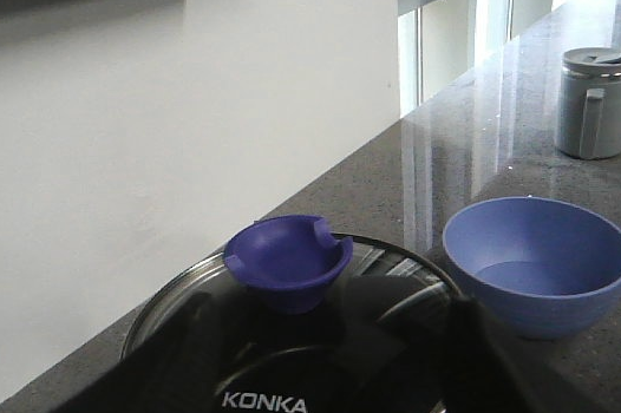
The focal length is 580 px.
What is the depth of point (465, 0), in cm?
167.8
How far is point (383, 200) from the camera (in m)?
0.687
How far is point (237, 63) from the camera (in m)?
0.583
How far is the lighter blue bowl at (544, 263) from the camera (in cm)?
49.8
